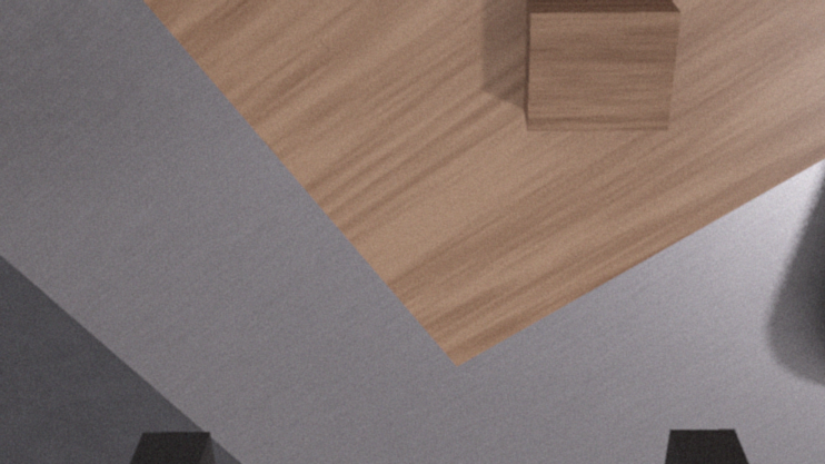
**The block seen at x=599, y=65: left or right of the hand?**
right

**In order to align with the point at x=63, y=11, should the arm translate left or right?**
left

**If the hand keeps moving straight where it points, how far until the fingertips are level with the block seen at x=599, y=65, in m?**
0.190 m

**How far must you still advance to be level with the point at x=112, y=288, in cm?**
21.5 cm

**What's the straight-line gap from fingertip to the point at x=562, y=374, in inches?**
10.3 in

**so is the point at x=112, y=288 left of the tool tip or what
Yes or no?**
yes

